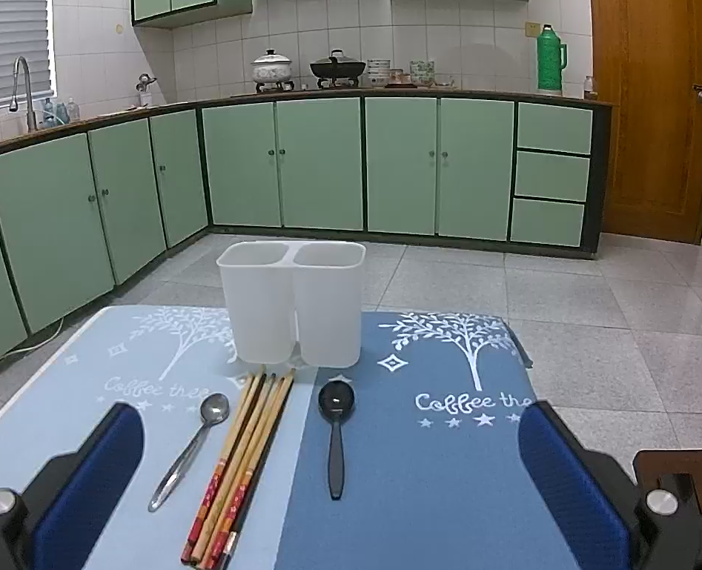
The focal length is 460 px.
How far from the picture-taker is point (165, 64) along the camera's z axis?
106.03 inches

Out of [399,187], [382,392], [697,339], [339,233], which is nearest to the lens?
[382,392]

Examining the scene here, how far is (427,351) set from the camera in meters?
0.52

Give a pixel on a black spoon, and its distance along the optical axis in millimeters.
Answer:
(334,435), 396 millimeters

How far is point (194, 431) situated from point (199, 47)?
3038 mm

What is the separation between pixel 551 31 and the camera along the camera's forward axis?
1.76 metres

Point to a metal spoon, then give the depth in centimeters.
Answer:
(191, 450), 37.6 centimeters

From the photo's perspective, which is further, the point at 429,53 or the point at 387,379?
the point at 429,53

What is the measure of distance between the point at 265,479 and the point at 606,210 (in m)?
2.75

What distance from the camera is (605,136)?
1825 millimetres

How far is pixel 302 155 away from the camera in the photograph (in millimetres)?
2299

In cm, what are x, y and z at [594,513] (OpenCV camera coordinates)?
(4.7, 4.3, 7.0)

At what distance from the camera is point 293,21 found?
8.192 feet

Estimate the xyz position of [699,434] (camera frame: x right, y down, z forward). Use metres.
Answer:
(1.001, 0.427, 0.964)

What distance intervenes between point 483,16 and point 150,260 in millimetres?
2259

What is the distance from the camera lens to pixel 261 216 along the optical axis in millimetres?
2515

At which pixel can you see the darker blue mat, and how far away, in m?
(442,537), 0.294 m

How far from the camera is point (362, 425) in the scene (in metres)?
0.41

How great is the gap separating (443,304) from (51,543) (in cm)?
172.8

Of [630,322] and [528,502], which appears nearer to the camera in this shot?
[528,502]

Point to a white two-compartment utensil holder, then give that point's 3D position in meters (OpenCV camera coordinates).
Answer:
(291,302), at (-0.062, 0.018, 0.477)
